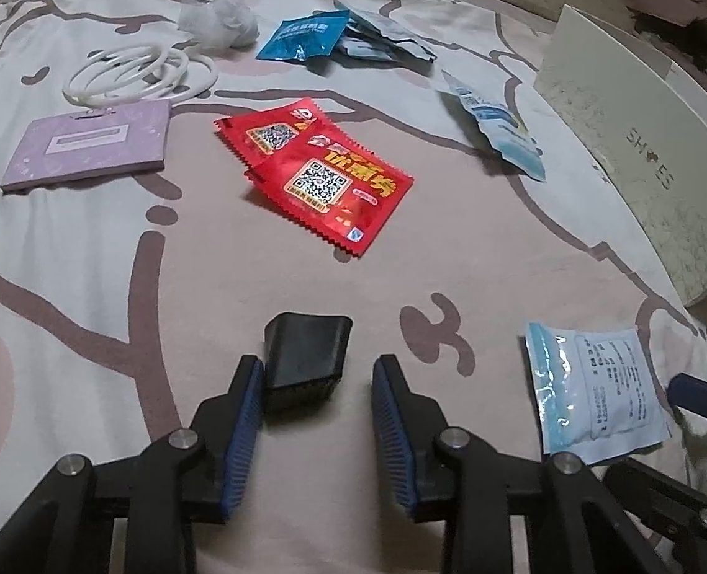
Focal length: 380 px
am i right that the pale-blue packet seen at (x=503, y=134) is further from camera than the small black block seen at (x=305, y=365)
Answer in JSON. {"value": true}
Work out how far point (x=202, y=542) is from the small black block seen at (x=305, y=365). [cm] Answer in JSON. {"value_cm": 6.6}
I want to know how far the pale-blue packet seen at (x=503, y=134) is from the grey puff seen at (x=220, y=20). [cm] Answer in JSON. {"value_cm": 21.8}
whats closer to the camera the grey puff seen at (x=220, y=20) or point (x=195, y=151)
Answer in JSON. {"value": "point (x=195, y=151)"}
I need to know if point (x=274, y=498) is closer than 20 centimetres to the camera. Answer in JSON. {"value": true}
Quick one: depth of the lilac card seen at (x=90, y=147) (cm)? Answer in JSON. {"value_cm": 15.3}
